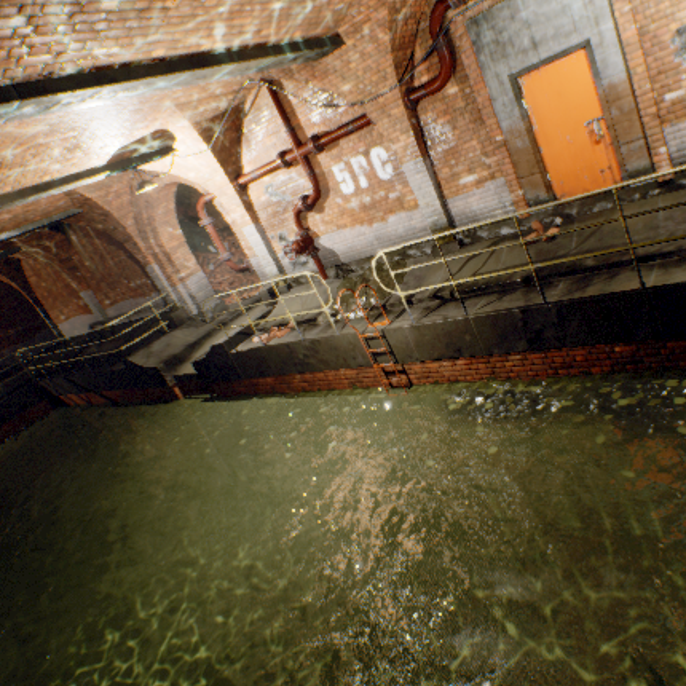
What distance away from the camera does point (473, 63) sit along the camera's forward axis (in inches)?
292

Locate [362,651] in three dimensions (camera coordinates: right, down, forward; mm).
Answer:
(445, 5586, 9840)

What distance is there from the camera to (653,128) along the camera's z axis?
6441 millimetres

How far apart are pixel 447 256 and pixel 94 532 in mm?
16438

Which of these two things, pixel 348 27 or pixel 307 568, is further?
pixel 307 568

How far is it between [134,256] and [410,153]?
1088 centimetres

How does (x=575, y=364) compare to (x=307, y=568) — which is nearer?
(x=575, y=364)

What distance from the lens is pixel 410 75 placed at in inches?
326

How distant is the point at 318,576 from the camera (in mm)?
11811

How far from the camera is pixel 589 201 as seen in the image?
7552mm

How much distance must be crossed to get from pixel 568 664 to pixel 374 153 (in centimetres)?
905

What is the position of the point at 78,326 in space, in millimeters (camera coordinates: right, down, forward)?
(-10366, -806, 21971)

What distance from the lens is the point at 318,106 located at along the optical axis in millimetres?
9067

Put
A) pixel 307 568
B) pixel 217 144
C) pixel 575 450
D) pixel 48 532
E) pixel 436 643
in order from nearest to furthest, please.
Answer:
pixel 575 450 → pixel 436 643 → pixel 217 144 → pixel 307 568 → pixel 48 532

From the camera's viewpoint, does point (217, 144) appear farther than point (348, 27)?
Yes

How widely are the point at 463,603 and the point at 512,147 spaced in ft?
26.1

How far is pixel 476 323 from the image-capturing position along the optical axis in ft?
24.3

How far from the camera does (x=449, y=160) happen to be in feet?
28.5

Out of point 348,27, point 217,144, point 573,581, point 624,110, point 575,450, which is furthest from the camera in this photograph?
point 217,144

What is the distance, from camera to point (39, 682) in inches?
544

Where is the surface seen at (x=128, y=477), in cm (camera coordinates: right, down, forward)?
(-767, 481, 2034)

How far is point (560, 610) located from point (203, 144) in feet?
35.6

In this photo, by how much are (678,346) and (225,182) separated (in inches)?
385
